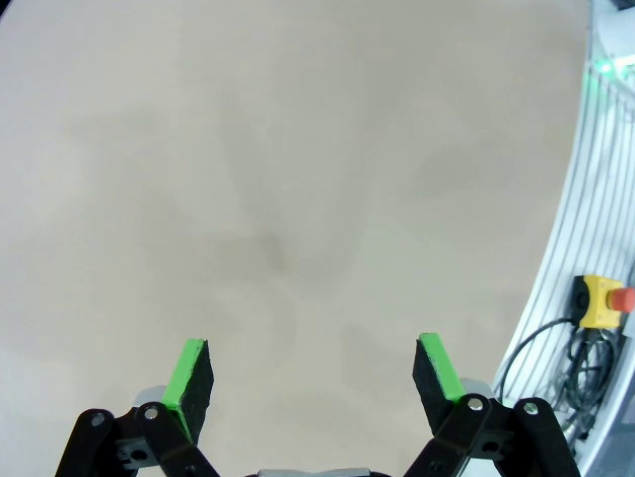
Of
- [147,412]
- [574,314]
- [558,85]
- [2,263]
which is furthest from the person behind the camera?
[574,314]

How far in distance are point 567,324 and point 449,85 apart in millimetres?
443

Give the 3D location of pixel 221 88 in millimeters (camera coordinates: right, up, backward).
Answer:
(-73, 115, -260)

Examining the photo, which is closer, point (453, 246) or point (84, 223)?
point (84, 223)

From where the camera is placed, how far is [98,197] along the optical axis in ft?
0.82

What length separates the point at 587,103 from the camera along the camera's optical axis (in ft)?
1.57

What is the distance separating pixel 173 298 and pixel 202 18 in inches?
8.90

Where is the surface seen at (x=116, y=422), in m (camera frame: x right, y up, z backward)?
(-0.059, -0.054, -0.087)

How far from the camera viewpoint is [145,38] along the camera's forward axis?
0.812 feet

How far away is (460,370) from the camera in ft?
1.00

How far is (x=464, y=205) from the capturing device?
296 millimetres

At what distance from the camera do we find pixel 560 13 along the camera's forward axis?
31.1cm

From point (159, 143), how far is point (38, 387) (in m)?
0.24

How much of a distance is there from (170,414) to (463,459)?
81mm

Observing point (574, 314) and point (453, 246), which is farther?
point (574, 314)

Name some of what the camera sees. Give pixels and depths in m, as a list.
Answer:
- emergency-stop box (602,299): 0.428 m

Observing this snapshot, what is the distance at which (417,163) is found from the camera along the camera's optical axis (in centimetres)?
28.8

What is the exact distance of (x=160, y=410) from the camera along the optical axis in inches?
3.59
